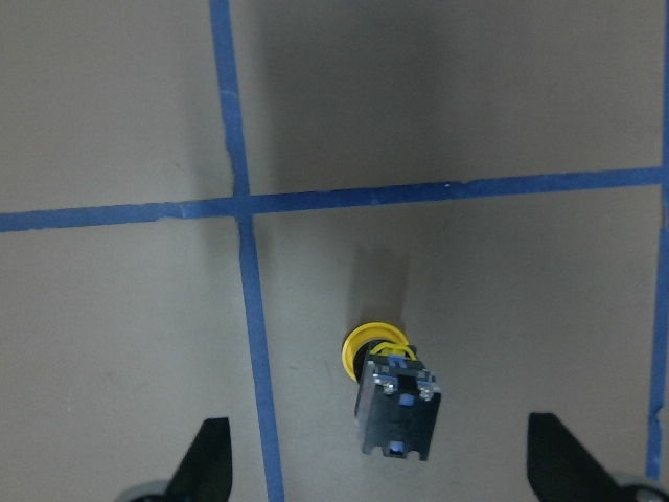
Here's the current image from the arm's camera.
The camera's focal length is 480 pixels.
Of the surface at x=135, y=90 and the surface at x=230, y=410, the one with the larger depth is the surface at x=230, y=410.
The surface at x=321, y=274 sits 26.9 cm from the camera.
The surface at x=367, y=183 sits 26.1 cm from the camera.
Measured from the camera, the surface at x=133, y=62 is 24.0 cm away.
